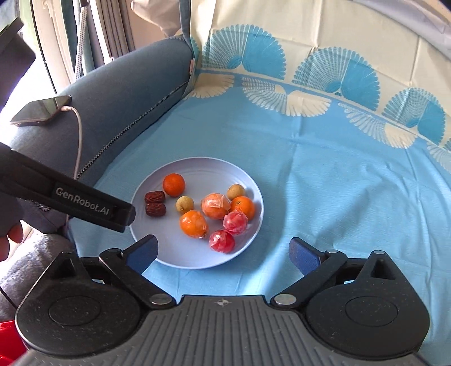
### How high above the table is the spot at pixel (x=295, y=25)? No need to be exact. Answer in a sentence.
It's 210 mm up.

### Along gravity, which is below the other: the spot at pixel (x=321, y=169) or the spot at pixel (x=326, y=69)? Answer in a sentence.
It's the spot at pixel (x=321, y=169).

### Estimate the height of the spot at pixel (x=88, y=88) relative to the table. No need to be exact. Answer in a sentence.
Its height is 153 mm.

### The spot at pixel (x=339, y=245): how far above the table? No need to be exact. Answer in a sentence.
Its height is 0 mm.

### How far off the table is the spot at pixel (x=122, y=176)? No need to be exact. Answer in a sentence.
Its height is 16 mm.

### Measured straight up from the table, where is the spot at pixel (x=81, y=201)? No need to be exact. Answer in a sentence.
It's 180 mm up.

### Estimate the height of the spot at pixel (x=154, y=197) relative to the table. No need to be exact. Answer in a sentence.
It's 22 mm up.

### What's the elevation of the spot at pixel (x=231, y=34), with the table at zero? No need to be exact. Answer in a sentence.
It's 164 mm up.

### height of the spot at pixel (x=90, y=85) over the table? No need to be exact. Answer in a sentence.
It's 155 mm up.

